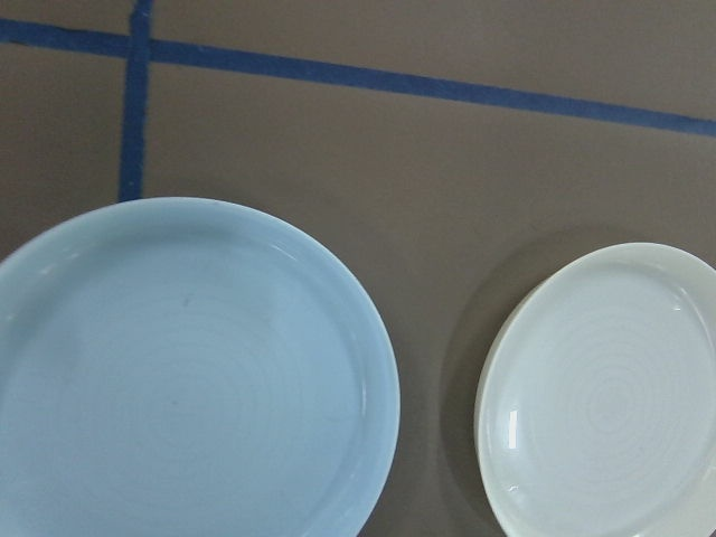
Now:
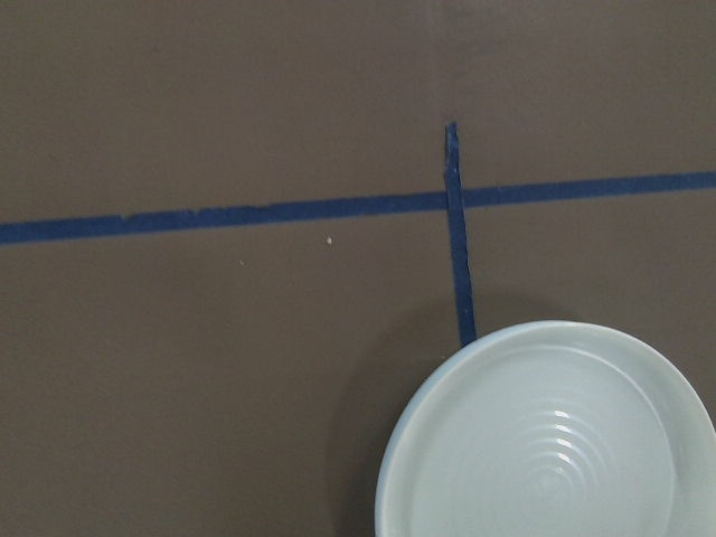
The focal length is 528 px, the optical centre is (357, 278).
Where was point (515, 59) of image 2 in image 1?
out of view
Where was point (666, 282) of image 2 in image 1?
[356, 153]
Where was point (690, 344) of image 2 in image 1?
[375, 236]
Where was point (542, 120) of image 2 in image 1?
out of view
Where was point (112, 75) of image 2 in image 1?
out of view
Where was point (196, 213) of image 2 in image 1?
out of view
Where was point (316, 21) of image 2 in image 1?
out of view
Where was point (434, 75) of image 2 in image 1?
out of view
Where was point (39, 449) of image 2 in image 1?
out of view
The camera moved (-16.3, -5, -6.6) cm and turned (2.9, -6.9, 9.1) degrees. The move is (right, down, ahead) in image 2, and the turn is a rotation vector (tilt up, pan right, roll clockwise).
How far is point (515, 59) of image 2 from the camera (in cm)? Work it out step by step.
Same point in image 1: out of view, so can't triangulate
Depth by eye ~ 30.5 cm
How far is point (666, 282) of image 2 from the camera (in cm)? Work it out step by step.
Same point in image 1: (356, 153)
Lens distortion: small
Without the rotation = (356, 153) rotated by (-2.9, 6.9, -9.1) degrees = (402, 177)
Shift in x = 402 - 666 = -264 px
Pixels from centre = 402 - 357 = 45 px
Depth = (focal length * move right - pixels from centre * move ahead) / shift = (528 * (-16.3) - 45 * (-6.6)) / (-264) = (-8606.4 - (-297)) / (-264) = -8309.4 / (-264) = 31.5 cm
